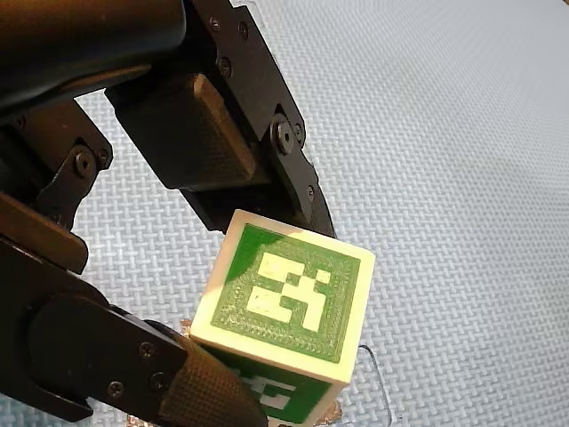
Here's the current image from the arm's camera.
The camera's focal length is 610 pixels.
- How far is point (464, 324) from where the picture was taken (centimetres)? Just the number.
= 23.3
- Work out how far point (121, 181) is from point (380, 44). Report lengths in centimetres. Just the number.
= 21.1
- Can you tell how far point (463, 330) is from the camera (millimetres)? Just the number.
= 231
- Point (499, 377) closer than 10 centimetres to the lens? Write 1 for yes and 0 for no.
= 0
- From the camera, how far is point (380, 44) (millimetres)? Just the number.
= 361
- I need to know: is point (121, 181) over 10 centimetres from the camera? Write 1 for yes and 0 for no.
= 1
